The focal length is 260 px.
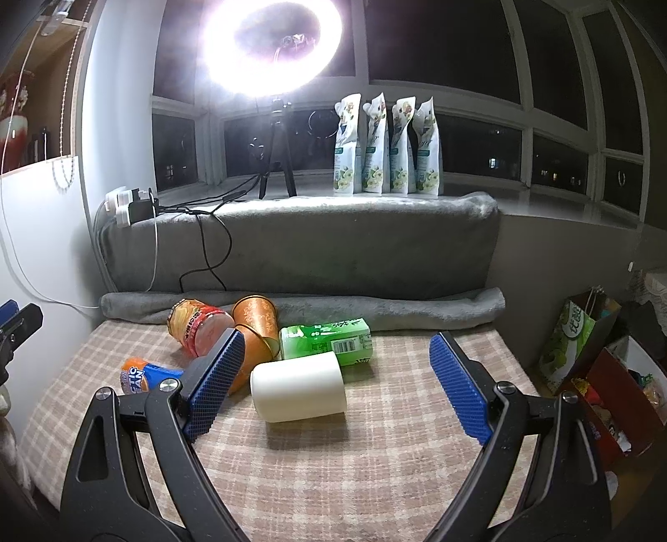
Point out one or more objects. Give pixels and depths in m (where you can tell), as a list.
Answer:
- green carton (327, 340): 0.312 m
- ring light (271, 46)
- white cup (298, 387): 0.237 m
- red jar (198, 327): 0.303 m
- checked beige cloth (354, 467): 0.197 m
- orange cups (254, 334): 0.312 m

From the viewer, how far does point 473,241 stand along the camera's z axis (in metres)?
0.391

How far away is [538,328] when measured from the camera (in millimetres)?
473

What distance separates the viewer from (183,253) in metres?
0.414

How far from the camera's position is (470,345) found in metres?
0.348

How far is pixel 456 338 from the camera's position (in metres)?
0.368

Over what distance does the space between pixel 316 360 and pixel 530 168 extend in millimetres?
1414

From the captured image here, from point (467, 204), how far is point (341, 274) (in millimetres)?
244

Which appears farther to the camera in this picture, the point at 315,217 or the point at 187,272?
the point at 187,272

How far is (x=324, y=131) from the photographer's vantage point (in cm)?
104.0

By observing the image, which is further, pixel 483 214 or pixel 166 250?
pixel 166 250

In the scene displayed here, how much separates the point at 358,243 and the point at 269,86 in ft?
1.105

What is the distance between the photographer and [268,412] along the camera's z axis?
230 mm

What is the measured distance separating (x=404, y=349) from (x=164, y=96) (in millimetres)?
1077

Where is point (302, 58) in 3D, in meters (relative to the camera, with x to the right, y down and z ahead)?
(-0.063, -0.393, 0.373)

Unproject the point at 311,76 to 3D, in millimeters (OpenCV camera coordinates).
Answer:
(-42, -340, 374)

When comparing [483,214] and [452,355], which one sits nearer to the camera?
[452,355]

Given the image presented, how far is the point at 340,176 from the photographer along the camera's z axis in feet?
1.764
